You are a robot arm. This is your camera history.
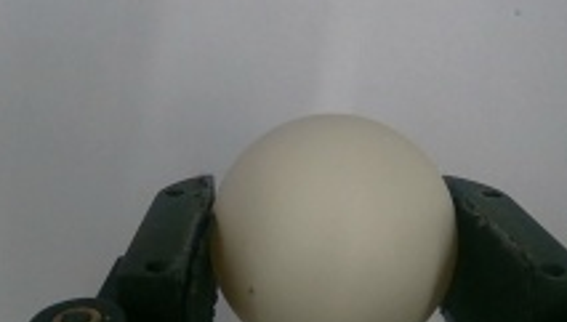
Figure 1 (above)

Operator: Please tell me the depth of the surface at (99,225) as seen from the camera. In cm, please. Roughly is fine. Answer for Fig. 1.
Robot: 19 cm
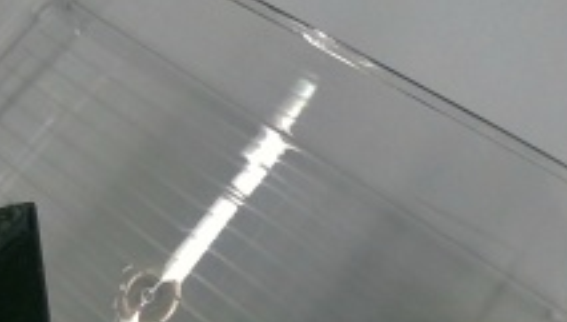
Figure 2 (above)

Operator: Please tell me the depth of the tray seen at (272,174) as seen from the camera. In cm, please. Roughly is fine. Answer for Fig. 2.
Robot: 22 cm
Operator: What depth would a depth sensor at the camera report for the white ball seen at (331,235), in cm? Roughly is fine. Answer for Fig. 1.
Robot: 7 cm
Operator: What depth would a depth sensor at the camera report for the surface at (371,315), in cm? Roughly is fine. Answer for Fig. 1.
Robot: 7 cm
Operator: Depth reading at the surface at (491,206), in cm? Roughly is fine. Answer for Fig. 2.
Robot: 21 cm
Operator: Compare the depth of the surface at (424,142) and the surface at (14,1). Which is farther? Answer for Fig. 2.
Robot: the surface at (14,1)
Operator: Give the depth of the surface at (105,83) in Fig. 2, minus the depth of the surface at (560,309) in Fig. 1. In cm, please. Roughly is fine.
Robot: 18 cm
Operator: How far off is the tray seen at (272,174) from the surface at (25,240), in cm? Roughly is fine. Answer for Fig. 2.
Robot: 14 cm
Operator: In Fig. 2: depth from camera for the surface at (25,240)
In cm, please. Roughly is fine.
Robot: 8 cm
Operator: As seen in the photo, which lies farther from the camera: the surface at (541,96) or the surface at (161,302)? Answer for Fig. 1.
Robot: the surface at (541,96)
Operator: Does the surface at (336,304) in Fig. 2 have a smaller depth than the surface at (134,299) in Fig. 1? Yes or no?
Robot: no
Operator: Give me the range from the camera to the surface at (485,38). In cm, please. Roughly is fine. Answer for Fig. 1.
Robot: 19 cm
